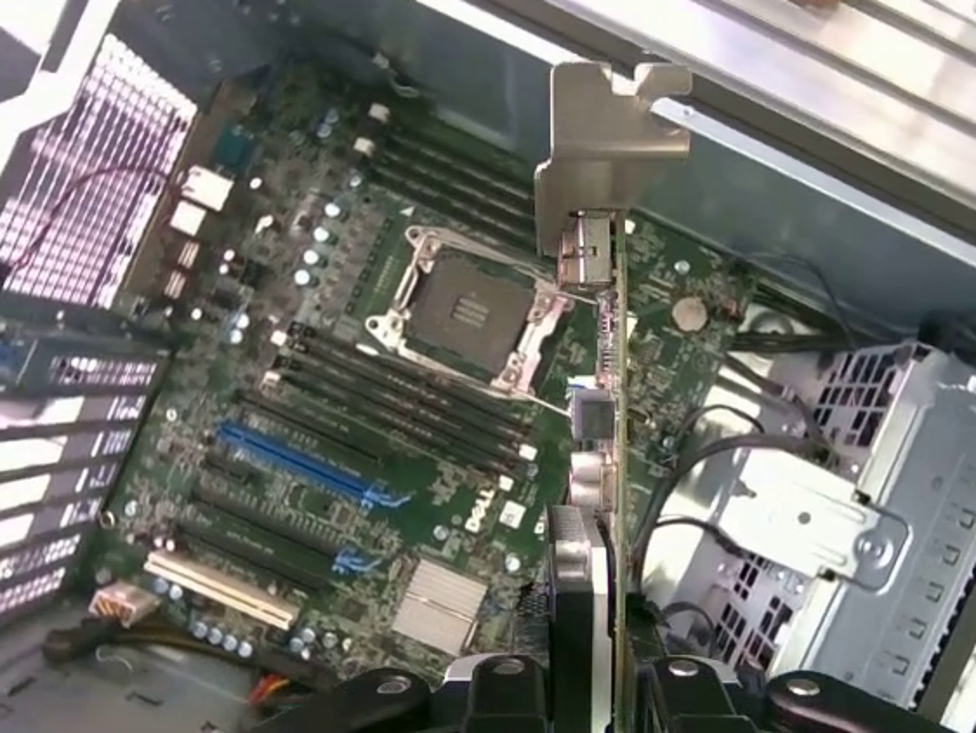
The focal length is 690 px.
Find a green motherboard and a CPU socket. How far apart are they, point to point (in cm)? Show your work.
Green motherboard: pixel (283, 402), depth ≈ 38.4 cm
CPU socket: pixel (473, 313), depth ≈ 38.6 cm
Gap across the image ≈ 11.8 cm
Depth gap = 38.6 − 38.4 = 0.2 cm
Total distance = √(gap across the image² + depth gap²) = √(11.8² + 0.2²) = 11.8 cm
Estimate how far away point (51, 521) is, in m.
0.340
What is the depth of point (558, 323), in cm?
38.4
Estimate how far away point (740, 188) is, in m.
0.283
